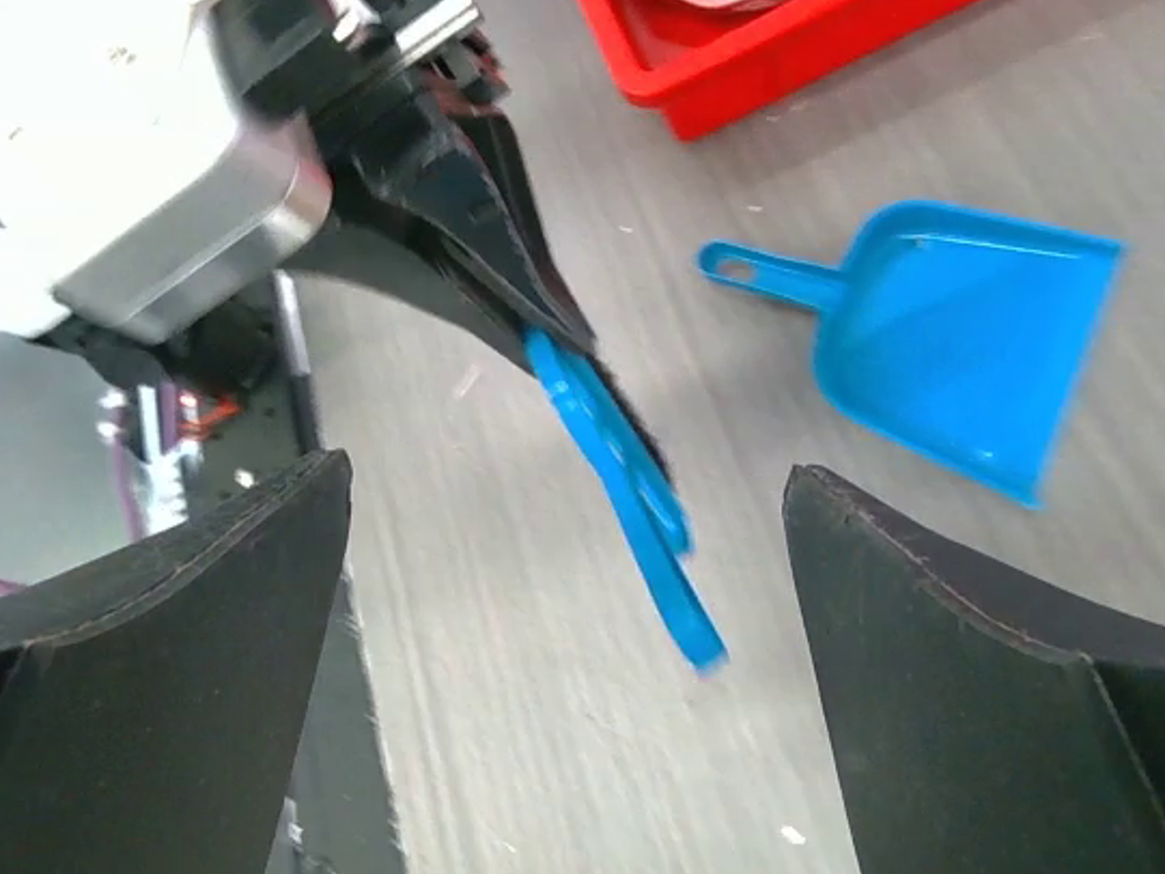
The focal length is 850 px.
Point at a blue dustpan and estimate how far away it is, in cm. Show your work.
Position in the image: (957, 308)
Edge pixels: (704, 248), (1075, 374)
Span in pixels = √((1075 - 704)² + (374 - 248)²) = 392 px
True span ≈ 18.3 cm
Depth = focal length · true span / span in pixels = 850 · 18.3 / 392 = 39.7 cm
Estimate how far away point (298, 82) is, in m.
0.119
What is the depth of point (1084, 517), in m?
0.362
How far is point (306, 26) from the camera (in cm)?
11.7
